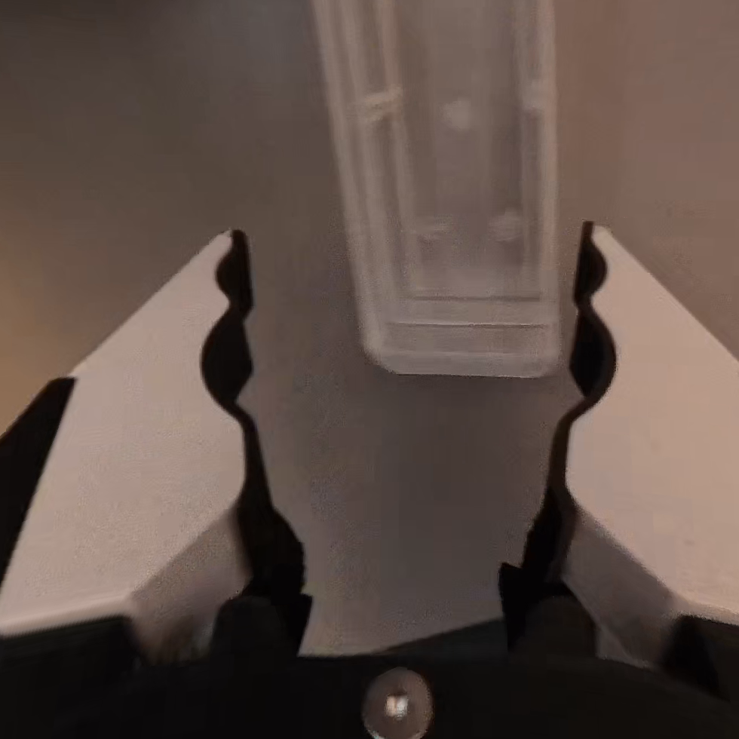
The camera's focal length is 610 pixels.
How far from the camera would you say pixel [589, 72] is? I need it in mm. Just the number.
=> 161
Are the camera and pixel [642, 259] separated by more than 500 mm? (Y/N)
=> N.
distance from camera to pixel [165, 430]? I need it in mm. Just the number.
=> 85
